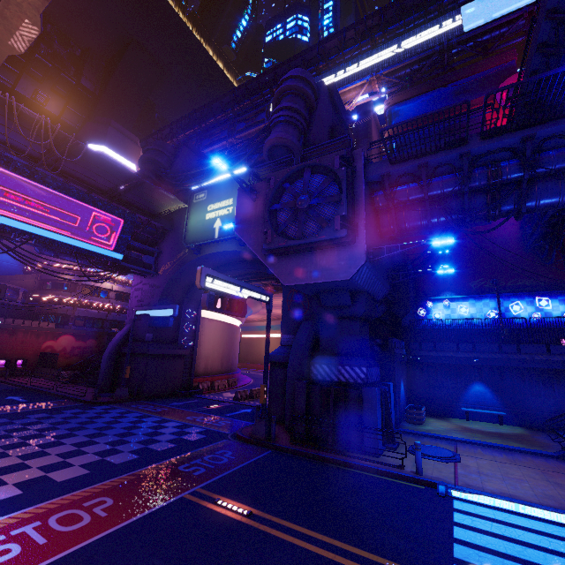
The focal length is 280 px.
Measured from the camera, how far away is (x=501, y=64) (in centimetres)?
3100

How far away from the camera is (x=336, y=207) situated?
12461mm

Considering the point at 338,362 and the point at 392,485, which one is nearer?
the point at 392,485

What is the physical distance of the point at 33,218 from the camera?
18609mm

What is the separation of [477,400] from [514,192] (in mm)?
14678

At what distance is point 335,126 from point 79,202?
824 inches

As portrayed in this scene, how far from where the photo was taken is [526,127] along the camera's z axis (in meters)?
10.3

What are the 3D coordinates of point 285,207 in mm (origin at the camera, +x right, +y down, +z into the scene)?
(147, -3552, 13453)

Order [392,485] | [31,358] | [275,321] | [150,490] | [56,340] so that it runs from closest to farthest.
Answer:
[150,490], [392,485], [31,358], [56,340], [275,321]

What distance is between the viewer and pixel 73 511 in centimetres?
735

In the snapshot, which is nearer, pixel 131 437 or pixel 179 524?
pixel 179 524

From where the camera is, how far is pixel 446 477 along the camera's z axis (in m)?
10.1

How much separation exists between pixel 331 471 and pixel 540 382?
16.6 metres

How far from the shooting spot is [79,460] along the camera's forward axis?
10.6 meters

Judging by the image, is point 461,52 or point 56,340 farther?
point 56,340

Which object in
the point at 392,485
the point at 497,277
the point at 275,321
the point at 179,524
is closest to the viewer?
the point at 179,524

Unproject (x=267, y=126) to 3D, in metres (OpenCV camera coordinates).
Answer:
(-1.03, -11.05, 20.03)

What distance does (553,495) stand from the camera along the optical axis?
9.00 m

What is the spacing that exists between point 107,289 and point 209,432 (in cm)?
3894

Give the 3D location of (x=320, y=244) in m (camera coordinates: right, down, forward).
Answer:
(1.65, -1.61, 12.12)

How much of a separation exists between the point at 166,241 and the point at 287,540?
1017 inches

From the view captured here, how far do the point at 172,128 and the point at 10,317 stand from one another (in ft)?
139

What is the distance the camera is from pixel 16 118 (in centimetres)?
1402
